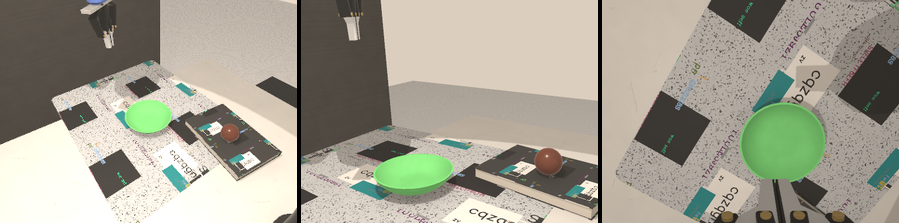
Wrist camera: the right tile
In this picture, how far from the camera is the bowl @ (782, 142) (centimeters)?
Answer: around 36.6 cm
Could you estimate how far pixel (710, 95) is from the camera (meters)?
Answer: around 0.351 m
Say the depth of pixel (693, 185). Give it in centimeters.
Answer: around 38.7 cm
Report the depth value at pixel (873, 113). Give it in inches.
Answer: around 14.2 in
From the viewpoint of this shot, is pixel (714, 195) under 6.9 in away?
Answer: no
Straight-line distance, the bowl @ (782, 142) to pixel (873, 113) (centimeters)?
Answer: around 15.1 cm
